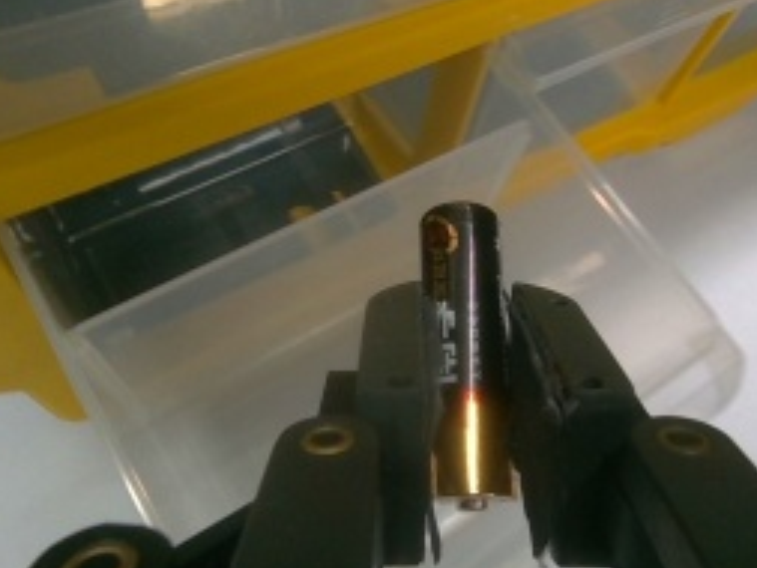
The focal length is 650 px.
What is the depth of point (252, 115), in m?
0.130
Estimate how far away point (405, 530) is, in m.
0.078
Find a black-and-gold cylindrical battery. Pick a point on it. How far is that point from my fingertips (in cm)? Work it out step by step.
Where the fingertips would meet: at (459, 342), depth ~ 11.4 cm
Black-and-gold cylindrical battery: at (459, 225), depth ~ 9.4 cm
Ahead = object depth - fingertip depth = 9.4 - 11.4 = -2.0 cm
Right of the fingertips ~ -0.2 cm
Down from the fingertips ~ -1.8 cm
Total distance = sqrt(ahead**2 + right**2 + down**2) = sqrt((-2.0)**2 + (-0.2)**2 + (-1.8)**2) = 2.7 cm
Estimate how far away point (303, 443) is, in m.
0.070
